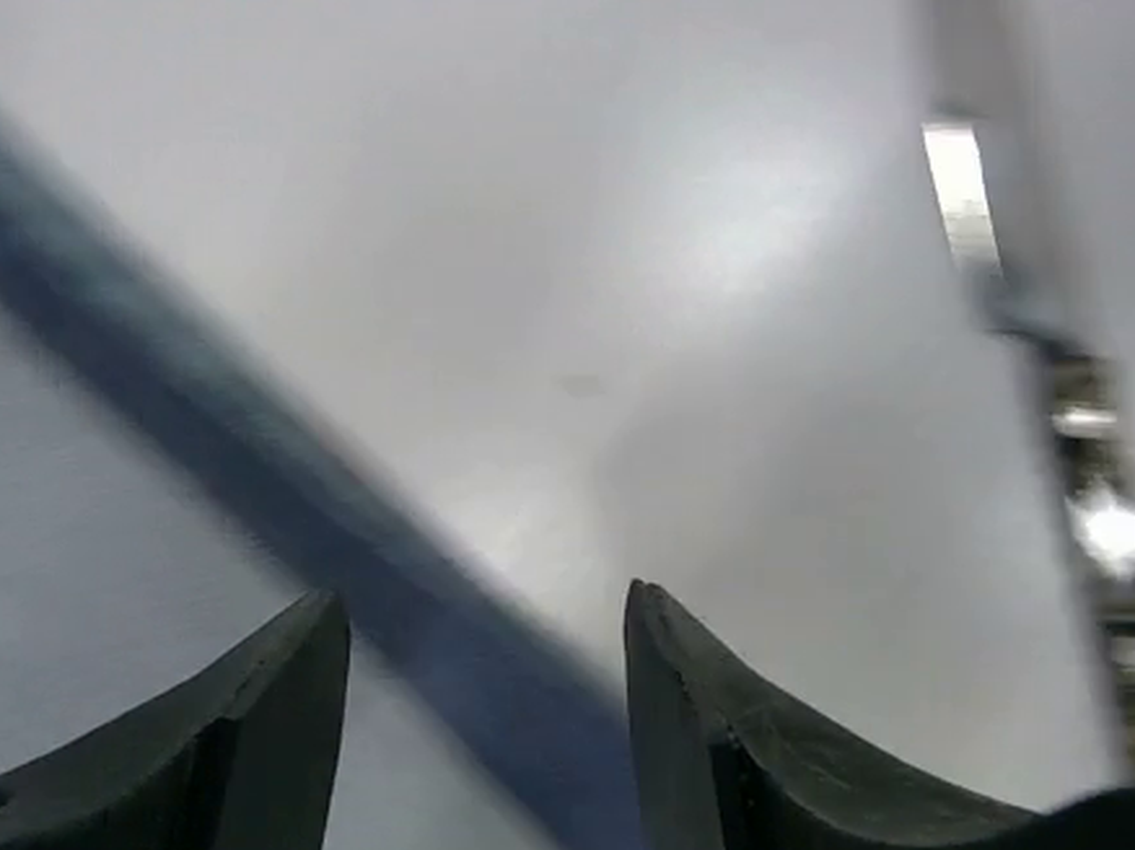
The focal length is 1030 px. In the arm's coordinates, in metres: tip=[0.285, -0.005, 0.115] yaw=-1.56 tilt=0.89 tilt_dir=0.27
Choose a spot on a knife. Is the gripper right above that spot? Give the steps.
Knife: pixel (1076, 410)
Where the gripper would land: (617, 554)
Offset right in the picture ~ 0.094 m
Offset up in the picture ~ 0.031 m
Picture right, in the arm's axes = (cos(yaw), sin(yaw)) = (cos(-1.56), sin(-1.56)) = (0.011, -1.000)
Picture up, in the arm's axes = (-sin(yaw), cos(yaw)) = (1.000, 0.011)
Move = offset right * picture right + offset up * picture up = 0.094 * (0.011, -1.000) + 0.031 * (1.000, 0.011) = (0.032, -0.094) m
Target = tip + move = (0.285, -0.005) + (0.032, -0.094) = (0.317, -0.099) m
Distance to move = sqrt(0.032**2 + (-0.094)**2) = 0.099 m
Lined up (within 0.02 m)? 0.099 >= 0.02, so no
